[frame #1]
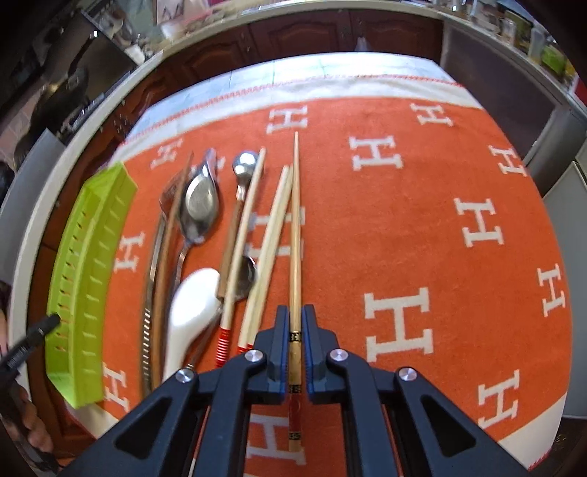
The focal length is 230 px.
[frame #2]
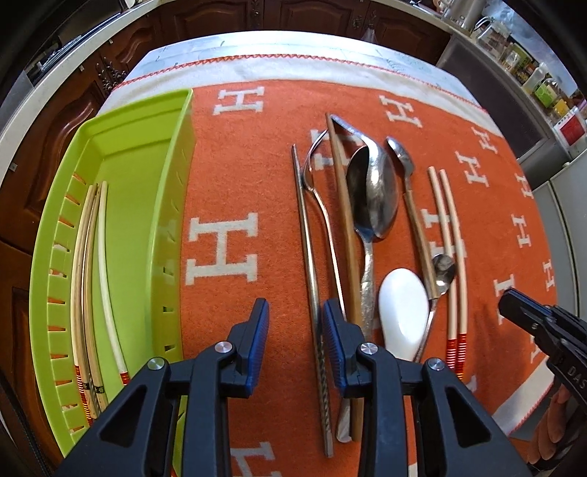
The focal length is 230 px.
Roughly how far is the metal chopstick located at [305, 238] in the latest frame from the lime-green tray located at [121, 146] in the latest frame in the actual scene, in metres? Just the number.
0.185
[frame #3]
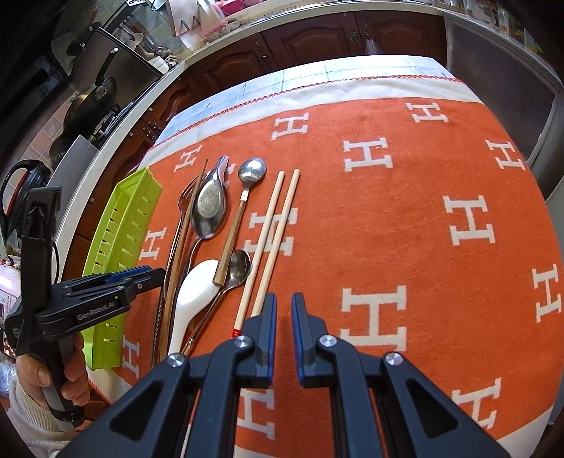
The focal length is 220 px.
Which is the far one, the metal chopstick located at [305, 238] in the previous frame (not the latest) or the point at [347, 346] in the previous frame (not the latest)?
metal chopstick located at [305, 238] in the previous frame (not the latest)
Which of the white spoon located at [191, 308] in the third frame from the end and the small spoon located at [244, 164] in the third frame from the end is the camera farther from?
small spoon
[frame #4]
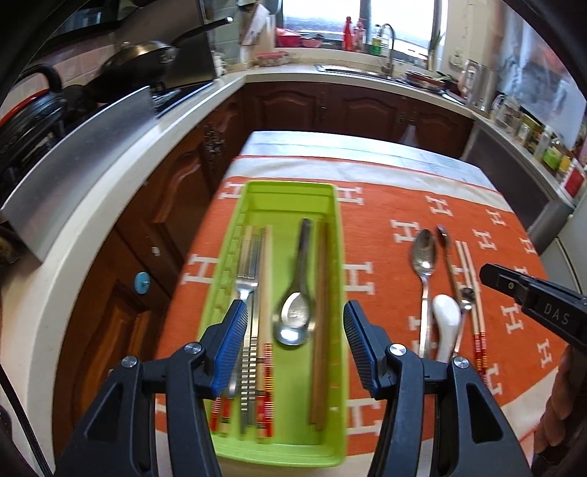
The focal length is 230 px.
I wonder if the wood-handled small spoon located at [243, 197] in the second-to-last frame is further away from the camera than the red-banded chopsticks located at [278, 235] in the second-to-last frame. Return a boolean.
true
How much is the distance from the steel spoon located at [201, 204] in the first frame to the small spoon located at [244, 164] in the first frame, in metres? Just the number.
0.055
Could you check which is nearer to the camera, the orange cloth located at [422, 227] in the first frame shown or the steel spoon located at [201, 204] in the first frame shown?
orange cloth
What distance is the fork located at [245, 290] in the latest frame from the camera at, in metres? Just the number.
0.230
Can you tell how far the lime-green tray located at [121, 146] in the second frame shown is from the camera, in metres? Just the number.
0.145
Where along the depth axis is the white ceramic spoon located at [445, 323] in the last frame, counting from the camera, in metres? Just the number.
0.193
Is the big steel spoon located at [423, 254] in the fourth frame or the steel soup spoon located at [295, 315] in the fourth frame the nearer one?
steel soup spoon
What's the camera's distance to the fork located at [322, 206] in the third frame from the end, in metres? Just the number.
0.149
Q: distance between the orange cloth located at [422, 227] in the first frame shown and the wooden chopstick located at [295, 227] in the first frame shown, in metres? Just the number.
0.095
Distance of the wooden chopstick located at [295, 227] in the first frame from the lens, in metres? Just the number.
0.158
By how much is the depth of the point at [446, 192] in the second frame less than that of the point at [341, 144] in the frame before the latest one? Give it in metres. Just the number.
0.032
